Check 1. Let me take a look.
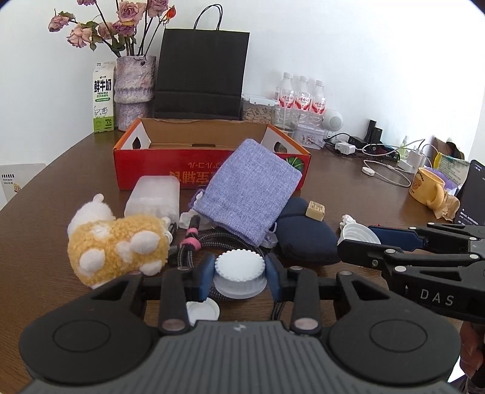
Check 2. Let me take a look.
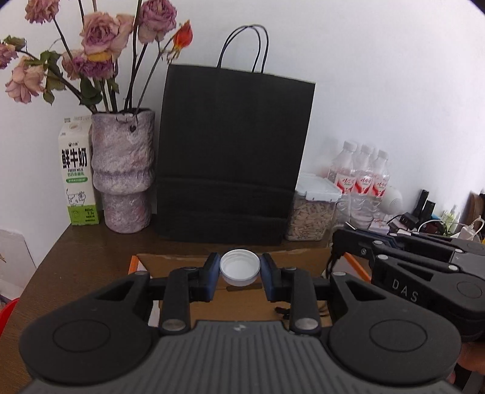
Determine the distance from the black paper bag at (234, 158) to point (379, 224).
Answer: 0.394 meters
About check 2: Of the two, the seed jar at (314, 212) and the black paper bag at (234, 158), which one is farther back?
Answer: The seed jar
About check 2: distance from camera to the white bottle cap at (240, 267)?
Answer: 0.145 meters
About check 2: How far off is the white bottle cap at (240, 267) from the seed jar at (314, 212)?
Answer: 0.355 meters
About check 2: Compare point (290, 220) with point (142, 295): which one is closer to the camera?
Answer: Point (142, 295)
